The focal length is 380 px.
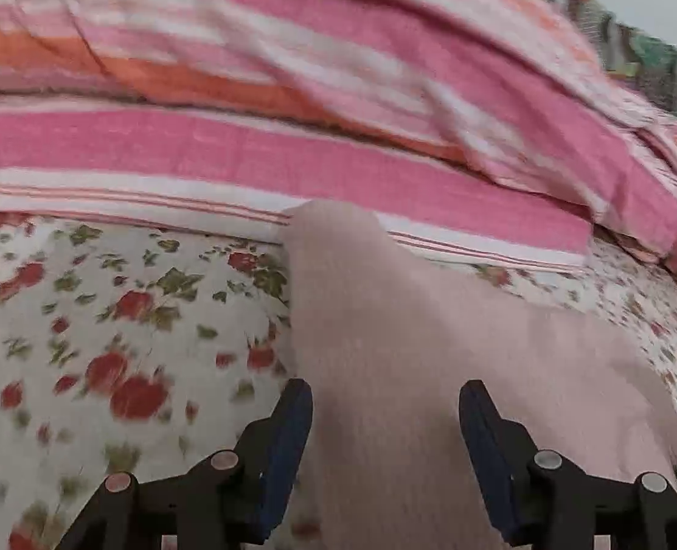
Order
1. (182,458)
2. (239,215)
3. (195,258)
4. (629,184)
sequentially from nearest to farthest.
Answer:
1. (182,458)
2. (195,258)
3. (239,215)
4. (629,184)

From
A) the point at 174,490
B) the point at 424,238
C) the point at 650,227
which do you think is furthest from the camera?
the point at 650,227

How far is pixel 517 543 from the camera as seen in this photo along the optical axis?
56 millimetres

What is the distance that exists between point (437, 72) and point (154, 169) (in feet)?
0.656

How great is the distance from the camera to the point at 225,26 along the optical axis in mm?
194

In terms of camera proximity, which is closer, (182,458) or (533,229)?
(182,458)

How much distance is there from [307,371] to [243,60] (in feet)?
0.650

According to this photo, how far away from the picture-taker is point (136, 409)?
0.429 ft

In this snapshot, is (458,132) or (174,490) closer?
(174,490)

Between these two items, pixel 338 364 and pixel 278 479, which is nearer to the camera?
pixel 278 479

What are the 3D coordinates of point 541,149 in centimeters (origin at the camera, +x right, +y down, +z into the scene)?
(16.8, -10.9, 26.9)

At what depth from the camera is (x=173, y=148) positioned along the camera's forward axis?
22.5 cm

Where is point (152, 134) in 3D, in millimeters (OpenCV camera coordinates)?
(-132, -98, 226)

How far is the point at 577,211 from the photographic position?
33.4 centimetres

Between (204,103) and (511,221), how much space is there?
0.266 metres

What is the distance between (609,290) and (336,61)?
0.335m

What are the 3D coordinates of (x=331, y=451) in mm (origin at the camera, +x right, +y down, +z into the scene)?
(-4, 60, 117)

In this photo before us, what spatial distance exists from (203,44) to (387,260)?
18.5cm

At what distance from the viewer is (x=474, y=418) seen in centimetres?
9.5

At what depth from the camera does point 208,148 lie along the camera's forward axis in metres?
0.233

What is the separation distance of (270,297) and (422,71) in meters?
0.182

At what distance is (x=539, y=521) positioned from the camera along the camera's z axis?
0.181ft

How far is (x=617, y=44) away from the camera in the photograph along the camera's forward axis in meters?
0.325
